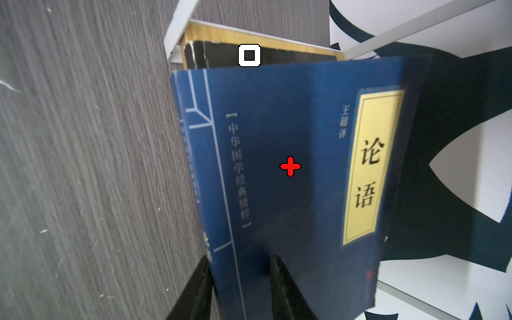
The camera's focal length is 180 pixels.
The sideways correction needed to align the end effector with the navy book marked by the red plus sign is 2.5 centimetres right.
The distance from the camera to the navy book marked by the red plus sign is 9.1 centimetres.
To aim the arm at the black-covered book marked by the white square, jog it 0.5 centimetres right and 9.3 centimetres up.
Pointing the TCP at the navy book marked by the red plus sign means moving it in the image up.
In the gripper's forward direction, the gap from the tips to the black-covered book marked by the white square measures 7.4 centimetres.
